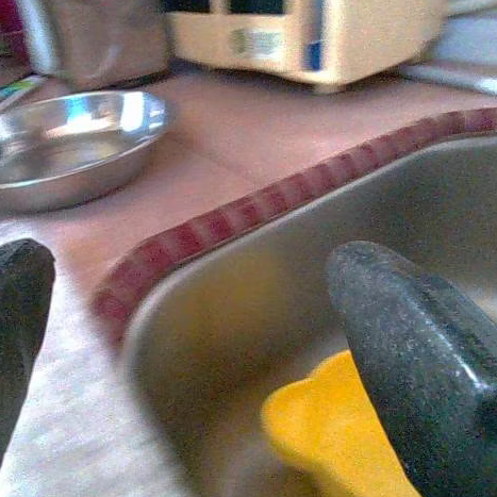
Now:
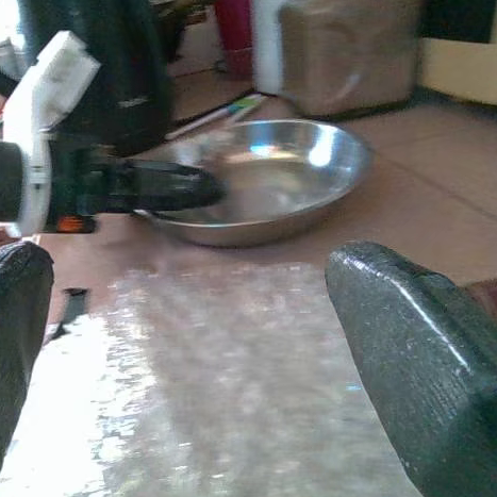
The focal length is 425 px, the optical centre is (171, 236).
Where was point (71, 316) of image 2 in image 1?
out of view
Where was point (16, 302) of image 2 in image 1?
on the gripper
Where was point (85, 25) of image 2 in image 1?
out of view
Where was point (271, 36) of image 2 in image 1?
[36, 15]
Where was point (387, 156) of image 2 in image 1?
hidden
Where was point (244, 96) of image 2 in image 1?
[20, 79]
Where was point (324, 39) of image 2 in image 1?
[74, 13]
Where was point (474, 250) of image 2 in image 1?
[203, 190]
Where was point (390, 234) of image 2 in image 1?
[137, 188]
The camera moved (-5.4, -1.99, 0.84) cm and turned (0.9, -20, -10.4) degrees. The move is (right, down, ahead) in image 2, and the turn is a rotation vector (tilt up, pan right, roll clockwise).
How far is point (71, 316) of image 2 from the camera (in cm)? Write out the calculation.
Same point in image 1: out of view, so can't triangulate
Depth by eye ≈ 23.5 cm
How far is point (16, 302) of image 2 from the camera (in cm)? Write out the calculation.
Same point in image 1: it moves with the camera, so can't triangulate
Depth by eye ≈ 7.7 cm
